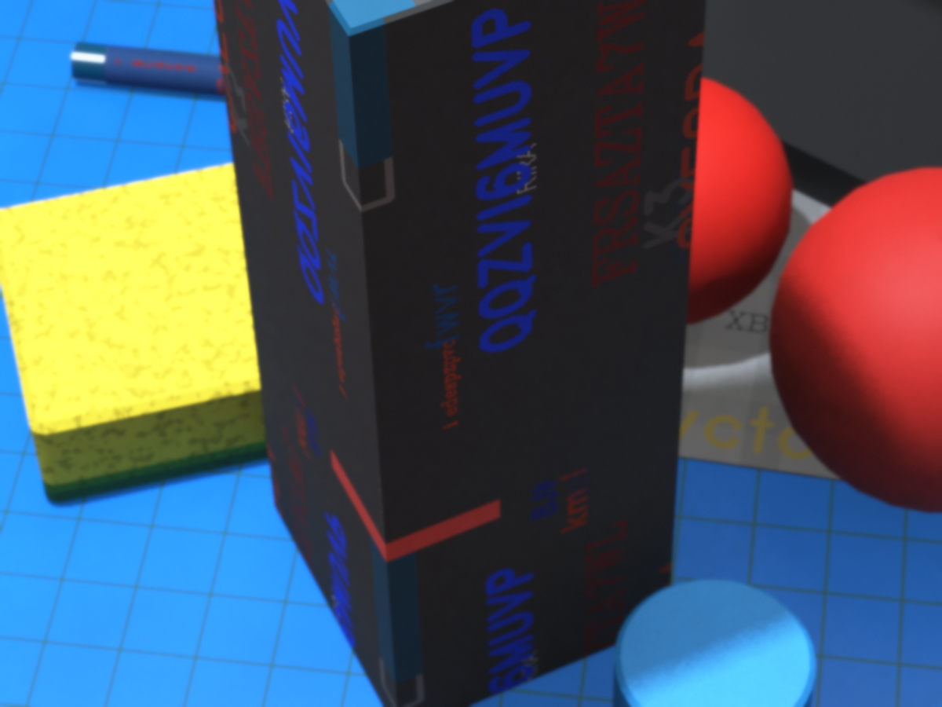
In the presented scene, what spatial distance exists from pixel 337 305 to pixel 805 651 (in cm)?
12.7

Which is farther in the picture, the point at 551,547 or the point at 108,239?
the point at 108,239

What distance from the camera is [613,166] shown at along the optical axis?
1.692 ft

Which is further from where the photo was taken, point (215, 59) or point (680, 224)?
point (215, 59)

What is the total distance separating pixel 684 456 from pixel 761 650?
99mm

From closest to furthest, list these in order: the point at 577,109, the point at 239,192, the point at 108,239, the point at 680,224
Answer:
the point at 577,109, the point at 680,224, the point at 239,192, the point at 108,239

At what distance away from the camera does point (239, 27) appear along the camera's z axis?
52.9 cm

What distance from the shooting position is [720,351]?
27.33 inches

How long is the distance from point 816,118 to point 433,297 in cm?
23.0

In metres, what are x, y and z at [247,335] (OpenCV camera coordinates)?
(-0.052, -0.004, 0.662)

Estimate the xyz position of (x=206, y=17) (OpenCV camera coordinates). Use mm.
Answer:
(-73, -92, 775)

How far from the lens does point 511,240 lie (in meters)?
0.518

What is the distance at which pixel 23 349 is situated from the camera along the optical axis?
0.661m

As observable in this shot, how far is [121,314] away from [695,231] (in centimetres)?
13.7

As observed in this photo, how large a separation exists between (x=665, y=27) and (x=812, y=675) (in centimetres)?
15.3

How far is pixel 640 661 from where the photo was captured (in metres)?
0.581

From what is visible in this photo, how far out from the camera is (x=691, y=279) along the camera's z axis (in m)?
0.664

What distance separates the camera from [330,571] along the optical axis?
2.071ft

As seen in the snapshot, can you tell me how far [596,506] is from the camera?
0.594m

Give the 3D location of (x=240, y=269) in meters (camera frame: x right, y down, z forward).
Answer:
(-0.055, -0.020, 0.675)

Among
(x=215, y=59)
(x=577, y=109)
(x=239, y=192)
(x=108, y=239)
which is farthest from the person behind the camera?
(x=215, y=59)

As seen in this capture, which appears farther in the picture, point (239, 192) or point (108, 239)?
point (108, 239)
